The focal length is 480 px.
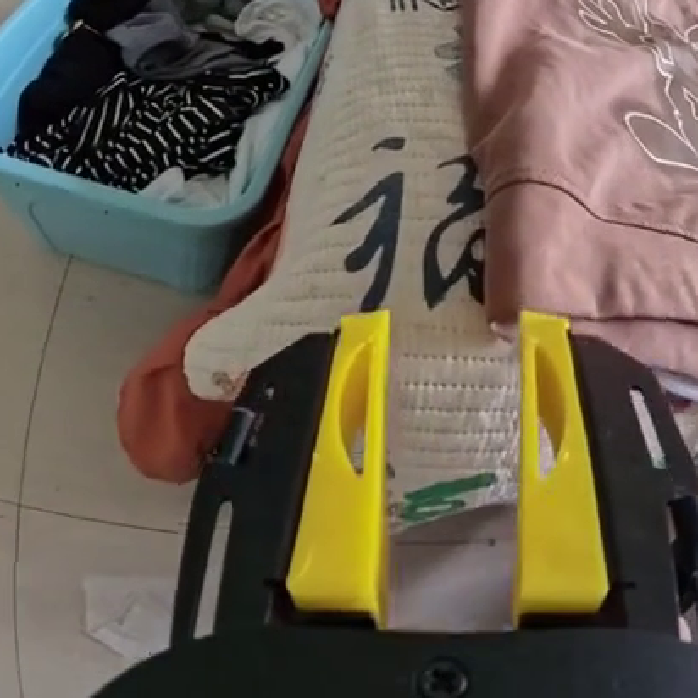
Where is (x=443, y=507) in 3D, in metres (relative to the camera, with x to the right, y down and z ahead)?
(0.053, 0.094, 0.270)

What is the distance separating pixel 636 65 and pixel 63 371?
0.763 m

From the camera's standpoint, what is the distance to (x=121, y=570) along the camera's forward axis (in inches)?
22.10

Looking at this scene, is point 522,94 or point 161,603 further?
point 161,603

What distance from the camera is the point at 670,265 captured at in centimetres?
23.7

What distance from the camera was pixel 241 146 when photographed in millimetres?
529

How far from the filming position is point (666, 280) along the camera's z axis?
232 mm

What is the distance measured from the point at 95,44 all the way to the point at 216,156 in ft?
0.795

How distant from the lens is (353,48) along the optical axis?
0.966ft

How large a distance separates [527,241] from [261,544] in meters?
0.188

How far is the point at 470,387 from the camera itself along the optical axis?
218 millimetres

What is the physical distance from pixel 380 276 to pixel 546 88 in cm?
17.9

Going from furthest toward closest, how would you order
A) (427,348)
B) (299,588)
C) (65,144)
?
(65,144), (427,348), (299,588)

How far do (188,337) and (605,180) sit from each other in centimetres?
27.4

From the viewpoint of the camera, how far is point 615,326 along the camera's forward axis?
21.9 centimetres

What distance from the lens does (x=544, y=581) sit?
61 mm

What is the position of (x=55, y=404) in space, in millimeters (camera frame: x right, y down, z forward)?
(-403, 80, 594)

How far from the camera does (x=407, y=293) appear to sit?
220 mm

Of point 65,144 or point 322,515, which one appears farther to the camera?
point 65,144

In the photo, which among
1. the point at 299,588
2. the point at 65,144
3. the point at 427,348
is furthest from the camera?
the point at 65,144

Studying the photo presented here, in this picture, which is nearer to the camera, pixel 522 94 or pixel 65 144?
pixel 522 94

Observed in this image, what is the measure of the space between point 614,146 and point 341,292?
0.207m

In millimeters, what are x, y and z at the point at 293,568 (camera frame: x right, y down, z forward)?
(-9, 34, 70)
